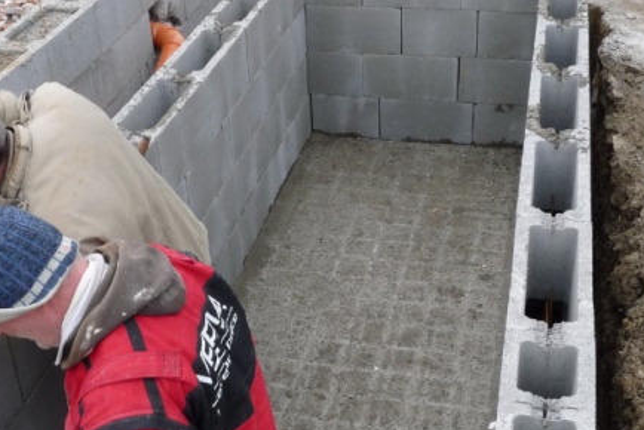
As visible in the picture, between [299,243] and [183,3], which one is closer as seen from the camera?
[299,243]

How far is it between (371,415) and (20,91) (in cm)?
299

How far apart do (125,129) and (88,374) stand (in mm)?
2888

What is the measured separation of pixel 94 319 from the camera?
205 centimetres

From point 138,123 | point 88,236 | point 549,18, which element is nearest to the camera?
point 88,236

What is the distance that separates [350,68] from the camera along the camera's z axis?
7566mm

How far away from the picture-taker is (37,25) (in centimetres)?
636

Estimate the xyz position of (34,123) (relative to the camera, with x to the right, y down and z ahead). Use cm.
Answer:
(-103, -33, 318)

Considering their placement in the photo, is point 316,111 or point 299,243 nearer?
point 299,243

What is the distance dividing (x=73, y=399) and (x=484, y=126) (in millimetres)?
5900

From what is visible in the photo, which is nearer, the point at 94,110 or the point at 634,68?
the point at 94,110

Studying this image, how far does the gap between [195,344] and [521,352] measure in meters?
1.67

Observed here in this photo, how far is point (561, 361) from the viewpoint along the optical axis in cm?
342

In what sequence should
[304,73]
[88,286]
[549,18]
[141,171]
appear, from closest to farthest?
[88,286] → [141,171] → [549,18] → [304,73]

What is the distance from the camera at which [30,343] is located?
3.38m

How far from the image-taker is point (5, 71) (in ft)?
18.0

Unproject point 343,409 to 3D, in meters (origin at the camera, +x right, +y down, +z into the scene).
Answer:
(0.12, 1.13, 5.08)

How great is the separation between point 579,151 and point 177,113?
2.18 metres

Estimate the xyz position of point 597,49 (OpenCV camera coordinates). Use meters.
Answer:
(2.17, -1.31, 7.00)

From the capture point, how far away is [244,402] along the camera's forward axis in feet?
7.69

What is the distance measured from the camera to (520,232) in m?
4.01

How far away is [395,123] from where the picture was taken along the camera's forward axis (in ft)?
25.4

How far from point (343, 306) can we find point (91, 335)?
153 inches
